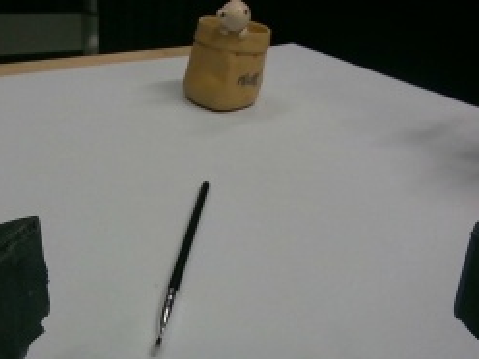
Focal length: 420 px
Does the width of the pot at <228, 64> exceed 50 mm?

yes

For this image, determine the depth of the pot at <228, 64>.

404 mm

